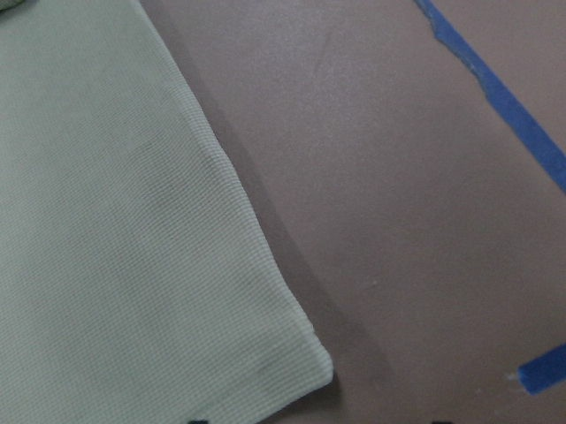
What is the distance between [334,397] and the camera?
0.528 feet

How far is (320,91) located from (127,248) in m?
0.123

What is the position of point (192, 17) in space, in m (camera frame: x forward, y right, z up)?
(0.236, -0.053, 0.112)

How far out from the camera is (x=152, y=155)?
213 millimetres

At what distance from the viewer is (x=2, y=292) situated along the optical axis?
0.702 feet

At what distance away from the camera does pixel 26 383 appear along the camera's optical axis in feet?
0.640

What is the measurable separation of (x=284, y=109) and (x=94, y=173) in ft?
0.356

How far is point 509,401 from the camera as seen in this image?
146 mm

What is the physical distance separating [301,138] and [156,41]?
10.8 cm

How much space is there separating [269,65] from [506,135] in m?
0.118

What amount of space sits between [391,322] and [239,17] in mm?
179

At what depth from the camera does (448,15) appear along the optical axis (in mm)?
195

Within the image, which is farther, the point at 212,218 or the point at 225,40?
the point at 225,40

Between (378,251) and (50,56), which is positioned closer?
(378,251)

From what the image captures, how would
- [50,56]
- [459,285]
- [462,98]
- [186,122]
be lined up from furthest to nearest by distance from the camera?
1. [50,56]
2. [186,122]
3. [462,98]
4. [459,285]

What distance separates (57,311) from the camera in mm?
202

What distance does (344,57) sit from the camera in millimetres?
203

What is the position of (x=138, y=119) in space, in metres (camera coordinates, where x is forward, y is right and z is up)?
(0.222, -0.079, 0.050)

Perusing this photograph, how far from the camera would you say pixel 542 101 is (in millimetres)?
173

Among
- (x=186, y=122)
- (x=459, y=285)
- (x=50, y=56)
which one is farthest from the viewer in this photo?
(x=50, y=56)

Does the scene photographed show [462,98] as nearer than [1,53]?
Yes

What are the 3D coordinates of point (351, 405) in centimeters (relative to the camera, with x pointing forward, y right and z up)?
(15.9, 2.6, -7.6)

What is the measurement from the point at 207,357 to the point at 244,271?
0.040 metres
